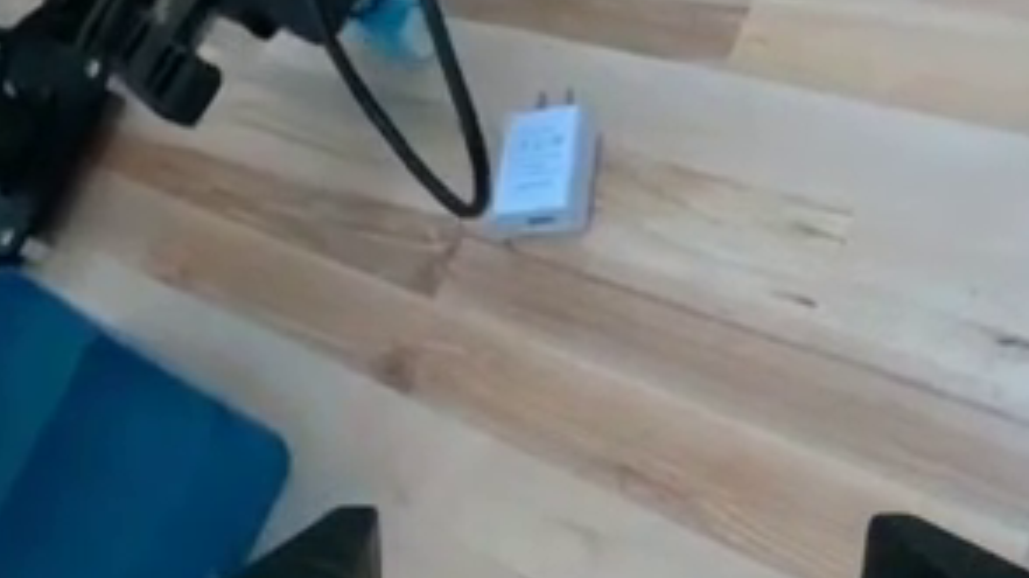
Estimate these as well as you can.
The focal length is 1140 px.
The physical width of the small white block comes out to 4.1 centimetres.
